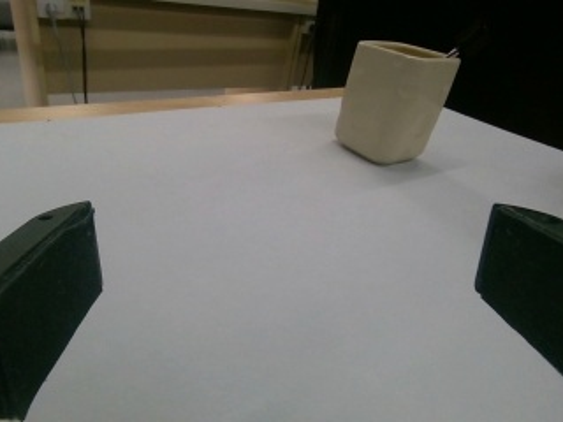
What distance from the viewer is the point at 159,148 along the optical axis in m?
0.346

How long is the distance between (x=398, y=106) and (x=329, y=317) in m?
0.234

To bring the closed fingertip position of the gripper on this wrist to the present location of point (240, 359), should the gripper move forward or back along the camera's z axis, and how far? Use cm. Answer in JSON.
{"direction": "forward", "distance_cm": 6.6}

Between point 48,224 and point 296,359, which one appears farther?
point 296,359

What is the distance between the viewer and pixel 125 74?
4.888 ft

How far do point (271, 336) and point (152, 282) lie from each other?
2.87 inches

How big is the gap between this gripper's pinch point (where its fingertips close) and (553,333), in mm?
65

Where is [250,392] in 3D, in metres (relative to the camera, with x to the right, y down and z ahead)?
(-0.014, 0.080, 0.166)

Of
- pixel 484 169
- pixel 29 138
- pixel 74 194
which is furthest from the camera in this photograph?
pixel 484 169

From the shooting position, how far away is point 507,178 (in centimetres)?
43.5

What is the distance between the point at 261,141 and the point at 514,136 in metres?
0.393

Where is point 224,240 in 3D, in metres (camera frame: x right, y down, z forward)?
(-0.038, 0.019, 0.251)

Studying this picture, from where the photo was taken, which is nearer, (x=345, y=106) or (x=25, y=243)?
(x=25, y=243)

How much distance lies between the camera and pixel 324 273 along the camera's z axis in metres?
0.243

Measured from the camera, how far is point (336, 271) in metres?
0.247

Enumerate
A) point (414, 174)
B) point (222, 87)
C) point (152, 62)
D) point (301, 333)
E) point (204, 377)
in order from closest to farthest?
point (204, 377) < point (301, 333) < point (414, 174) < point (152, 62) < point (222, 87)

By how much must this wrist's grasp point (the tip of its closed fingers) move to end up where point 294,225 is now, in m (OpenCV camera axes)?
(0.009, 0.005, 0.169)

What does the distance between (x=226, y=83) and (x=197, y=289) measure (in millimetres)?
1694

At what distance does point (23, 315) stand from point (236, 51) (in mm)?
1807

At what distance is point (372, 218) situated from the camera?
31.0 centimetres

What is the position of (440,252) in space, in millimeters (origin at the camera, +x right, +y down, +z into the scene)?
(115, 30, 288)

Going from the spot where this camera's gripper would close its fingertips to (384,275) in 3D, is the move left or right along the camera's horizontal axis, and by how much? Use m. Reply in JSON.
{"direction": "right", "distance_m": 0.066}

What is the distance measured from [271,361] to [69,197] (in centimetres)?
18.3

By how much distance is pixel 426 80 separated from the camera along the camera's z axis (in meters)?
0.356

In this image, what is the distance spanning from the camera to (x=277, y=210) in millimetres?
294

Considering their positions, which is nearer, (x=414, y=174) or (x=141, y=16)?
(x=414, y=174)

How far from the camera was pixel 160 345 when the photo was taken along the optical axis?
176 mm
